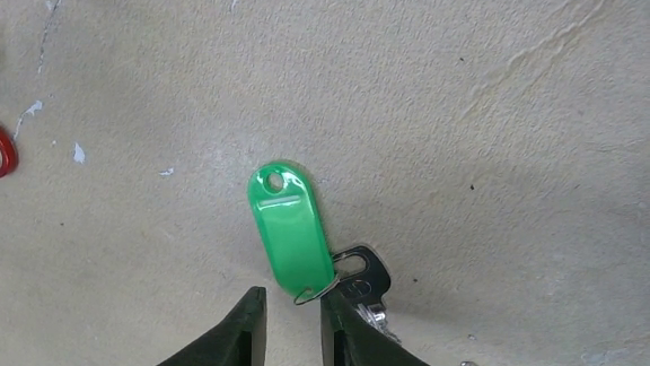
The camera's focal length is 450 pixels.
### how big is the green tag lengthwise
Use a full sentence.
The span of the green tag along its longest direction is 4.7 centimeters.

